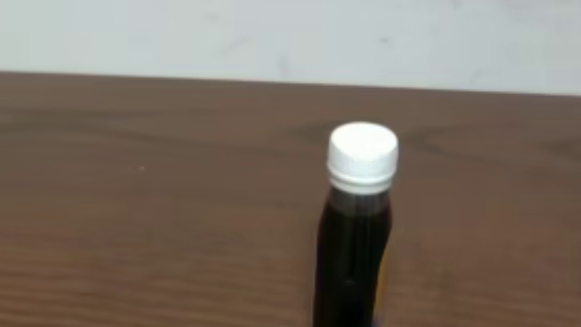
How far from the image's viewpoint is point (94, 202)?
0.447m

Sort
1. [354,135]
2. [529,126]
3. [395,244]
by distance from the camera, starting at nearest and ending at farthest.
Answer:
[354,135] → [395,244] → [529,126]

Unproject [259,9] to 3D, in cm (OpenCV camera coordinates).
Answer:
(-2.8, -13.4, 58.6)

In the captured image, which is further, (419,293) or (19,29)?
(19,29)

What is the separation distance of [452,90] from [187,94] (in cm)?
23.9

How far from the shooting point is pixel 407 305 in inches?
14.24

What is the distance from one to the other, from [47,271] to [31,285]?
0.014 meters

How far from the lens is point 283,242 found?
16.09 inches

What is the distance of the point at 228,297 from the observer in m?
0.364

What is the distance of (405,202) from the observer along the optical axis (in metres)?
0.452

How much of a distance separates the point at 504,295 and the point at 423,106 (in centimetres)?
24.4

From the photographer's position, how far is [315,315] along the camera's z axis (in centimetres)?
32.6

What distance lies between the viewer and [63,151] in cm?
50.7

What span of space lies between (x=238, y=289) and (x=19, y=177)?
206 mm

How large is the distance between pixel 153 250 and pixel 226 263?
47 millimetres

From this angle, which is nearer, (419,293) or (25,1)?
(419,293)

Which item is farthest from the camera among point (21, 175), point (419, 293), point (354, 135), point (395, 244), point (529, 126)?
point (529, 126)

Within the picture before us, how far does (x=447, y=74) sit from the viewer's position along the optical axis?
23.62 inches

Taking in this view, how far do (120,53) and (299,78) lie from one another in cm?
16.9

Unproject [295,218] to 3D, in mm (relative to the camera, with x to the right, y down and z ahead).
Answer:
(3, 36, 433)

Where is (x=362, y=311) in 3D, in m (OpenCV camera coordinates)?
(0.034, 0.070, 0.311)

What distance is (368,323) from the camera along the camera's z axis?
31.8 cm

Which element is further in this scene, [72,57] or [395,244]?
[72,57]
